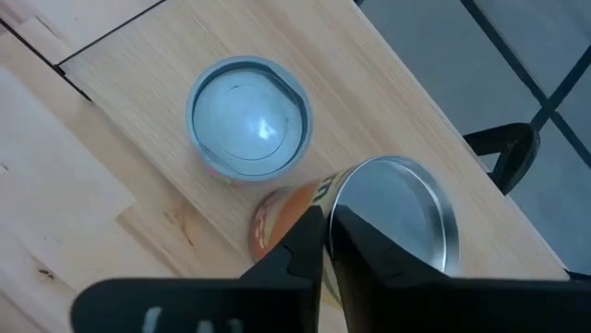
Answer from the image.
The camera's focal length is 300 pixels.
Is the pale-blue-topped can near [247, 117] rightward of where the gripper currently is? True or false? False
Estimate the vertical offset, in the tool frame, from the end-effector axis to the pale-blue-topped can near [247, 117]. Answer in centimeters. It's 2.6 centimeters up in the gripper's frame.
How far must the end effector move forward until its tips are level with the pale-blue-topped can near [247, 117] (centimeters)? 5.5 centimeters or so.
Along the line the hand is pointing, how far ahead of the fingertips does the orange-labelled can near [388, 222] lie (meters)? 0.018 meters or so.
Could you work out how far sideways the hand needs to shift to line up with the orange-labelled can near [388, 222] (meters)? Something like 0.030 meters right.
